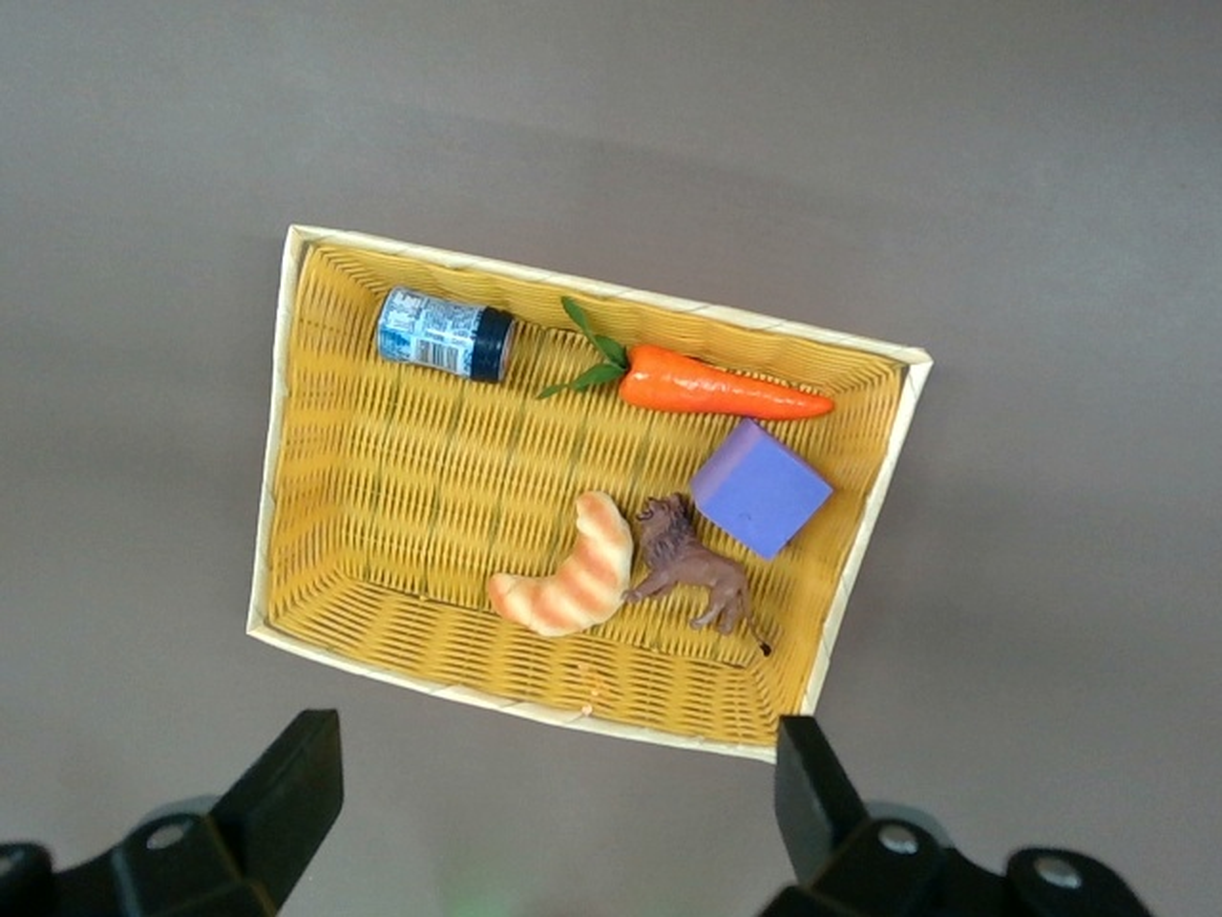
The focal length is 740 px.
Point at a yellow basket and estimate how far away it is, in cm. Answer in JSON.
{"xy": [272, 518], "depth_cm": 48.3}
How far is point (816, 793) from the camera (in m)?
0.118
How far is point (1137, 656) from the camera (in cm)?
54.3
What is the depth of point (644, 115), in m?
0.474
